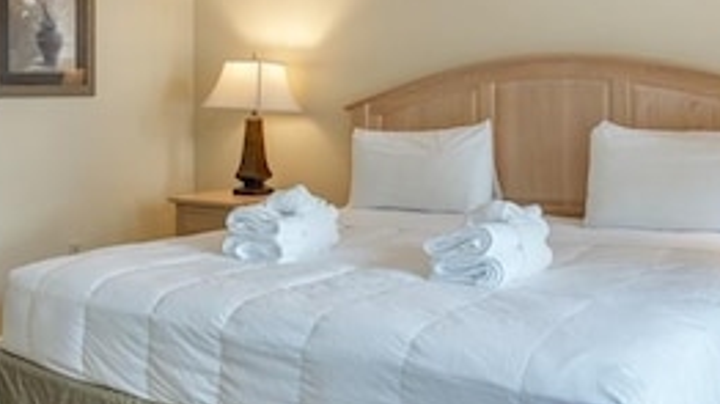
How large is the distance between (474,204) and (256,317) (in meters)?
1.76

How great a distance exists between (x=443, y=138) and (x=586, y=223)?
2.42ft

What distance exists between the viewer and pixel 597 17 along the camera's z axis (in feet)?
12.3

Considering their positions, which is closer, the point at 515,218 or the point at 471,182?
the point at 515,218

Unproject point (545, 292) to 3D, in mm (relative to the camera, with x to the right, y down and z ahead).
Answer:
(474, 227, 2280)

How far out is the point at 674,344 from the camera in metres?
1.90

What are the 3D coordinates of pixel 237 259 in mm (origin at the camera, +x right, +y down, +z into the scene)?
(-385, 175, 2696)

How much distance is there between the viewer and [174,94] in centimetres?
500

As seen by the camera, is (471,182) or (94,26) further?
(94,26)

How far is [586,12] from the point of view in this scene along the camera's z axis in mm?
3757

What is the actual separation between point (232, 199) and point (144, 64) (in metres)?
1.05

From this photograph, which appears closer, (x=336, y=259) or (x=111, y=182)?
(x=336, y=259)

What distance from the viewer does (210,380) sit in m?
2.17

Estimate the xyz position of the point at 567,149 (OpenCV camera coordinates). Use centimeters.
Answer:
(89, -23, 375)

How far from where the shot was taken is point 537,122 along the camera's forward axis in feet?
12.5

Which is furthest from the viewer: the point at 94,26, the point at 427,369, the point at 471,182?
the point at 94,26

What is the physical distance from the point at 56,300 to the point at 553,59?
234cm

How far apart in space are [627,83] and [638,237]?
77 centimetres

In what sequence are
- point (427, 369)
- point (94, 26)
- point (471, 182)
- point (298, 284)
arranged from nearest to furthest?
point (427, 369), point (298, 284), point (471, 182), point (94, 26)

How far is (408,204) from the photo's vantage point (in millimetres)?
3766

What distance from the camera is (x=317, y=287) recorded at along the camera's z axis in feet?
7.63

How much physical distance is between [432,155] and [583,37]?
0.84 metres

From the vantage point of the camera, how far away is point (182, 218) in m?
4.41
